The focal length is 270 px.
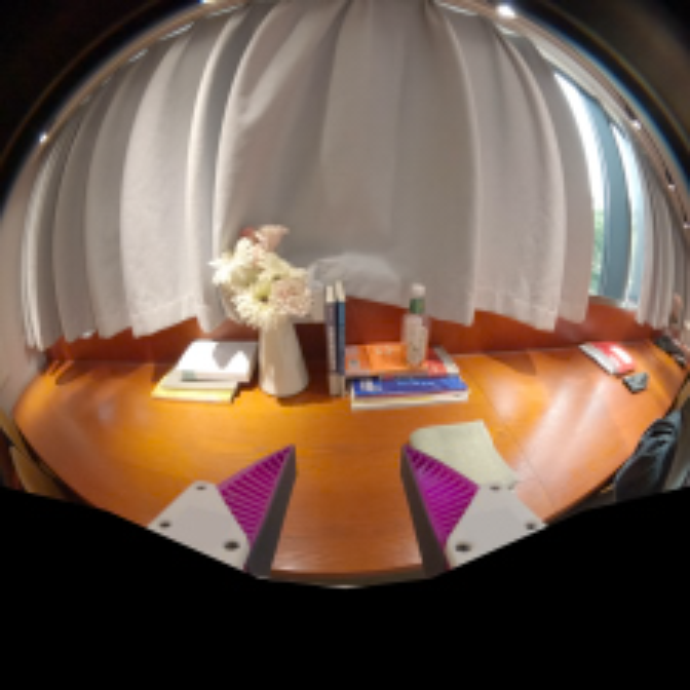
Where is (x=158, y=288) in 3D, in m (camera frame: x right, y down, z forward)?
(-0.510, -0.154, 0.593)

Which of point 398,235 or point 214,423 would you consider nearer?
point 214,423

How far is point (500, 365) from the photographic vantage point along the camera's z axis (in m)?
0.749

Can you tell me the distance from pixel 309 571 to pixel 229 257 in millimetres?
596

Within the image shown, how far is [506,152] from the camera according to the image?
515 millimetres

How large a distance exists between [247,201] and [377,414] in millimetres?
567

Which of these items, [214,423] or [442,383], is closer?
[214,423]

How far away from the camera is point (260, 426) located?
55.6 centimetres

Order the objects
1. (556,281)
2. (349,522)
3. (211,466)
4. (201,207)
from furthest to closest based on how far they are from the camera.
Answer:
(556,281) → (201,207) → (211,466) → (349,522)

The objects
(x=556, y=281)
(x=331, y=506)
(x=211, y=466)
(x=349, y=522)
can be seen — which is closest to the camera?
(x=349, y=522)

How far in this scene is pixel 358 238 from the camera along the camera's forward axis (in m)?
0.676

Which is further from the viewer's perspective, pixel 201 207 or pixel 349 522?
pixel 201 207

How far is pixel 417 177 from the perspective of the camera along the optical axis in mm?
575

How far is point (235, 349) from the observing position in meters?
0.727

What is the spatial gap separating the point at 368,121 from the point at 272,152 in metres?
0.254

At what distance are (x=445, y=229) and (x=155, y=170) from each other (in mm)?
776

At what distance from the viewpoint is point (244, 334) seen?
0.768 meters

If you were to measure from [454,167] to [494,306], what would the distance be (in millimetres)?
422

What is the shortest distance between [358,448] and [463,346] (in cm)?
51.3

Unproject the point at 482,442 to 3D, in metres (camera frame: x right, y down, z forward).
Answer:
(0.279, 0.200, 0.474)

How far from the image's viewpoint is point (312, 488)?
41.6 cm

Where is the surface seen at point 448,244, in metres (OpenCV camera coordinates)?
(0.245, -0.238, 0.582)

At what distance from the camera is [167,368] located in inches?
30.46
